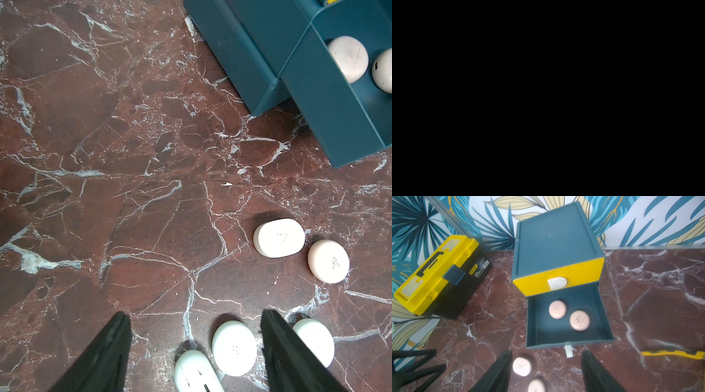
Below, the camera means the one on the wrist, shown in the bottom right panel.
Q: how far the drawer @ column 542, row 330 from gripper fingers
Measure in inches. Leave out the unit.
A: 8.8
